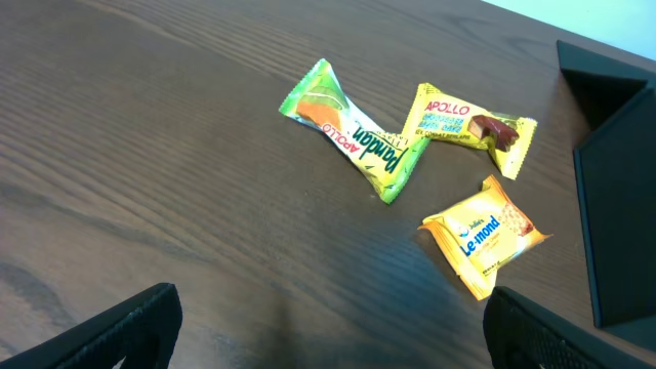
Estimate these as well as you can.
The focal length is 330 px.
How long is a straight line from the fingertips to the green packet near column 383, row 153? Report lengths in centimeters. 16.1 cm
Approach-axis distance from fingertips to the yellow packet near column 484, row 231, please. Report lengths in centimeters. 11.3 cm
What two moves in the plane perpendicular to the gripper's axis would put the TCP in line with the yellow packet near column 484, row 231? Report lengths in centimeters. 10.1 cm to the right, 5.1 cm down
